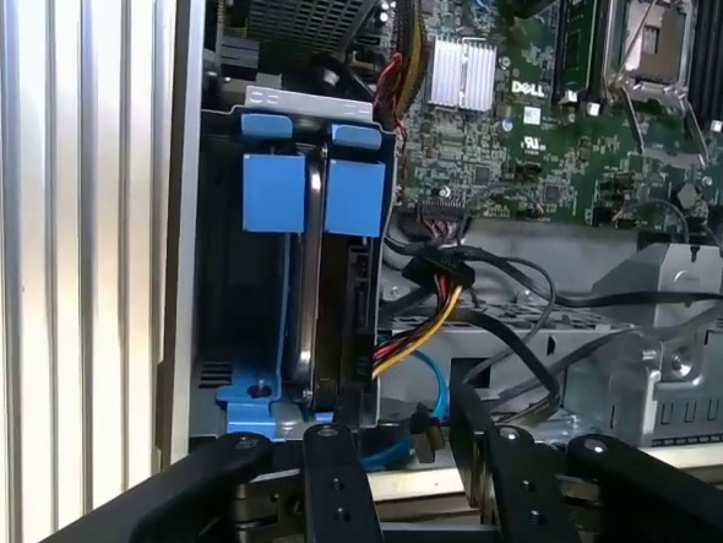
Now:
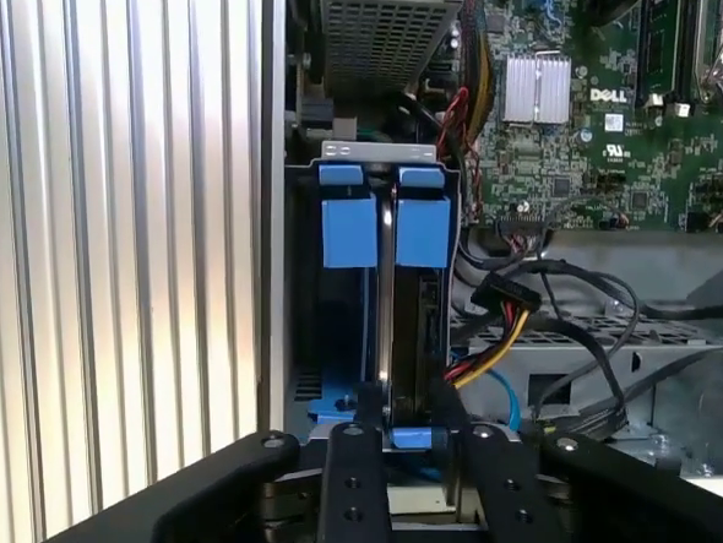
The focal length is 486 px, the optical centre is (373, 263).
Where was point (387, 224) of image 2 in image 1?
[315, 188]
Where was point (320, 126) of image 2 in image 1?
[241, 77]
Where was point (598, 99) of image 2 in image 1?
[519, 92]
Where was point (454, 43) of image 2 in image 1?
[383, 17]
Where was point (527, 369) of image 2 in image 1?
[449, 353]
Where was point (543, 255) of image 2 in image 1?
[462, 241]
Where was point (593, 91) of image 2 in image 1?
[515, 83]
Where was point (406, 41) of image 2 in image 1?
out of view
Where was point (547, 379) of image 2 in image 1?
[468, 363]
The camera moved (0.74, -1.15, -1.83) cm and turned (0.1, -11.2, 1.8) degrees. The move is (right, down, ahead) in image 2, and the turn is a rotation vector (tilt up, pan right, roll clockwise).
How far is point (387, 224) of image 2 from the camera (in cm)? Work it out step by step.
Same point in image 1: (315, 188)
Lens distortion: small
Without the rotation = (315, 188) rotated by (-0.1, 11.2, -1.8) degrees = (408, 190)
Disparity in y = 190 - 224 = -34 px
Pixels from centre = 190 - 263 = -73 px
Depth = (focal length * move down - pixels from centre * move ahead) / disparity = (486 * (-1.15) - (-73) * (-1.83)) / (-34) = (-558.9 - 133.59) / (-34) = -692.49 / (-34) = 20.4 cm
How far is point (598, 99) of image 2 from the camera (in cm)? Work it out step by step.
Same point in image 1: (519, 92)
Lens distortion: small
Without the rotation = (519, 92) rotated by (-0.1, 11.2, -1.8) degrees = (624, 72)
Disparity in y = 72 - 99 = -27 px
Pixels from centre = 72 - 263 = -191 px
Depth = (focal length * move down - pixels from centre * move ahead) / disparity = (486 * (-1.15) - (-191) * (-1.83)) / (-27) = (-558.9 - 349.53) / (-27) = -908.43 / (-27) = 33.6 cm
